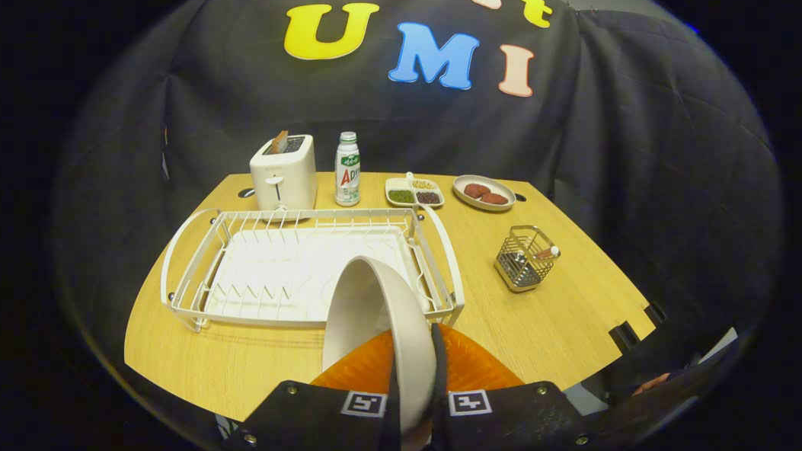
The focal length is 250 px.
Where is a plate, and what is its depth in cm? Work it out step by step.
Pixel: (468, 179)
Endpoints: (453, 183), (514, 203)
Apparent size = sqrt((514 - 453)^2 + (203 - 183)^2) = 64 px
Physical size: about 20.0 cm
Depth = focal length * physical size / apparent size = 250 * 20.0 / 64 = 78.1 cm
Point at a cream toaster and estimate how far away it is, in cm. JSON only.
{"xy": [282, 161], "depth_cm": 40.9}
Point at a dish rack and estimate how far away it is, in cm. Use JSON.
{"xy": [268, 260], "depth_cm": 38.7}
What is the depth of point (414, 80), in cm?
74.3
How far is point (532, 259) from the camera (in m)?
0.341
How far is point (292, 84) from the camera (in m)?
0.603
